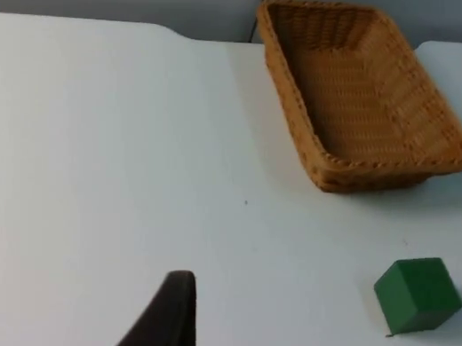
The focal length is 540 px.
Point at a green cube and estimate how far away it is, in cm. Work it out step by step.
Position in the image: (417, 294)
Edges: (380, 306), (452, 282)
Size in the image = √((452 - 380)² + (306 - 282)²) = 76 px
Actual size ≈ 6.8 cm
Depth = focal length × actual size / size in the image = 540 × 6.8 / 76 = 48.3 cm
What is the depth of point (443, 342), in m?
0.517
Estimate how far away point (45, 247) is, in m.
0.489
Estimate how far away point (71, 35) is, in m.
0.693
